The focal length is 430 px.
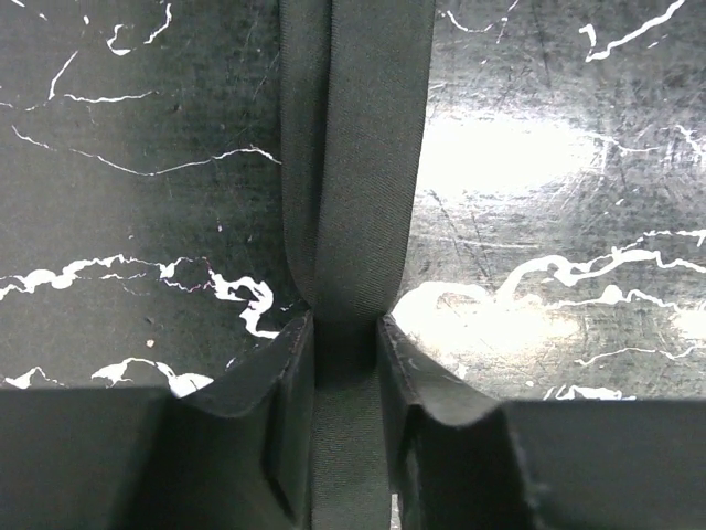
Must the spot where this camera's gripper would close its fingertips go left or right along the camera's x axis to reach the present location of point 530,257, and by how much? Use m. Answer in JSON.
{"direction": "right", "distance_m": 0.063}

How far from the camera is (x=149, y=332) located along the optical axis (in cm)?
15.3

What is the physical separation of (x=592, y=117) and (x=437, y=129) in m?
0.051

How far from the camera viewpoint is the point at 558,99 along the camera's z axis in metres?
0.136

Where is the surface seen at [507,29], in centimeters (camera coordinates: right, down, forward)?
(4.7, -7.3, 13.0)

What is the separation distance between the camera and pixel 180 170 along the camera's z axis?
13.9 cm

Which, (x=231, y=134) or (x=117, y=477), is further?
(x=231, y=134)

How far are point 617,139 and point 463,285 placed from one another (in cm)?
6.9

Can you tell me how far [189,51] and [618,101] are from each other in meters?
0.136

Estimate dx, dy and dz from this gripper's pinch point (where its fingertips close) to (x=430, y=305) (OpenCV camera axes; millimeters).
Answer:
(29, -7, 3)

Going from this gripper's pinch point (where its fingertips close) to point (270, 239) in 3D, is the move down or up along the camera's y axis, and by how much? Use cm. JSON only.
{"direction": "up", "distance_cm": 2.9}

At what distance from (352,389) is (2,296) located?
0.126 m

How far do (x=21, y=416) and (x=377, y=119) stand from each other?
0.391 ft

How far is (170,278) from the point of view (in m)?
0.148

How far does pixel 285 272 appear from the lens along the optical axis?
14.8 centimetres

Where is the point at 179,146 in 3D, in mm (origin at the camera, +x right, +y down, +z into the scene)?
(-56, -39, 137)

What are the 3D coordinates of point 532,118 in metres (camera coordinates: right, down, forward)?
(0.057, -0.048, 0.137)

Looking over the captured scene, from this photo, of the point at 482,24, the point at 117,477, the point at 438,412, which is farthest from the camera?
the point at 482,24

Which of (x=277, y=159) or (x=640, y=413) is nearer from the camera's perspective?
(x=640, y=413)

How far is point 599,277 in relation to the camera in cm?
15.1

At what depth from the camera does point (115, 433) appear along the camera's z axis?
0.031 m

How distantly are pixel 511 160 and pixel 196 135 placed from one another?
4.01 inches

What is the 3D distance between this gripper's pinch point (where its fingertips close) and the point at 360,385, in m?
0.023

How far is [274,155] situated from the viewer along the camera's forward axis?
5.45 inches

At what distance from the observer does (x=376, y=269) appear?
14.3 centimetres

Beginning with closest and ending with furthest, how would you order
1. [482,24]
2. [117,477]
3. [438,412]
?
[117,477] < [438,412] < [482,24]
